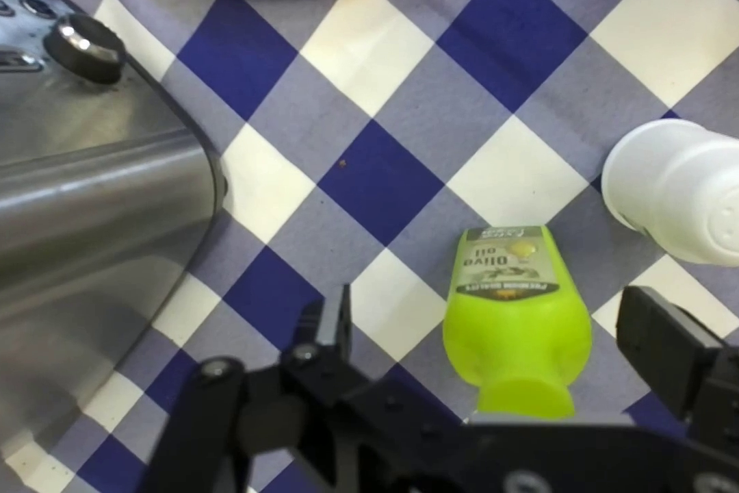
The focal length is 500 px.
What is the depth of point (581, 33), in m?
0.198
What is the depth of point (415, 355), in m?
0.249
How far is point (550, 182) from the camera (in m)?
0.215
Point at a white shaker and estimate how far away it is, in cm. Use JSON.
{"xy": [700, 192], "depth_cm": 14.0}
